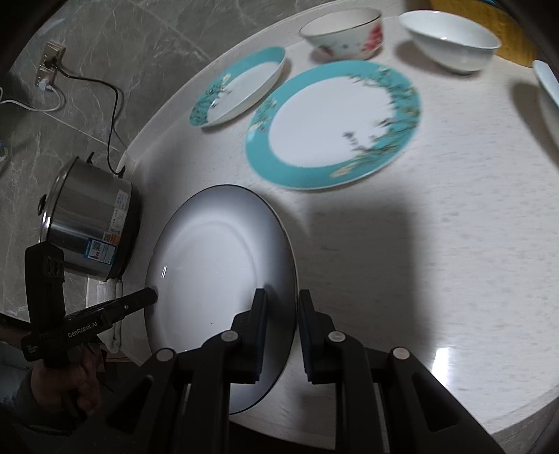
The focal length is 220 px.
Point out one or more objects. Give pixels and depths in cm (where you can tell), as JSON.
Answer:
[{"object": "wall socket", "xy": [47, 64]}, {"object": "large teal floral plate", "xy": [335, 122], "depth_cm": 18.0}, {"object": "steel cooker", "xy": [87, 223]}, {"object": "small white bowl", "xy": [450, 38]}, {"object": "floral bowl", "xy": [344, 31]}, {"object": "smaller teal plate", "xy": [241, 85], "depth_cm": 31.8}]

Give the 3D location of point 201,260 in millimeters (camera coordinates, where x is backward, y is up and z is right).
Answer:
(-202, -22, -77)

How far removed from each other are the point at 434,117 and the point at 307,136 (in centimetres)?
12.6

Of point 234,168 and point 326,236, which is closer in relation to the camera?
point 326,236

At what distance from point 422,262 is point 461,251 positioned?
30 millimetres

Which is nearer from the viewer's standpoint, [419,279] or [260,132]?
[419,279]

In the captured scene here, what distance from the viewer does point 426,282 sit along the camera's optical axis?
0.350 feet

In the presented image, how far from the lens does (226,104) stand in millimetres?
318

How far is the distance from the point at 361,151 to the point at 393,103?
0.068 metres

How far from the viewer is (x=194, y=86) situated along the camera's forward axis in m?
0.380

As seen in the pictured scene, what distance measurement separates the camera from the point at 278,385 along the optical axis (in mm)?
137

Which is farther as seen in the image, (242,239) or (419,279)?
(242,239)

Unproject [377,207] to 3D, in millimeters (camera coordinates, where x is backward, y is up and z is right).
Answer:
(-138, 22, 70)

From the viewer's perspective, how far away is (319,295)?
0.472 ft

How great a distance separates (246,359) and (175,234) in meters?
0.191

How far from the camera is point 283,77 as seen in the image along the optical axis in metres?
0.255

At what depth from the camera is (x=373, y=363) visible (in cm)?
6.6

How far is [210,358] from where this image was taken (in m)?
0.066
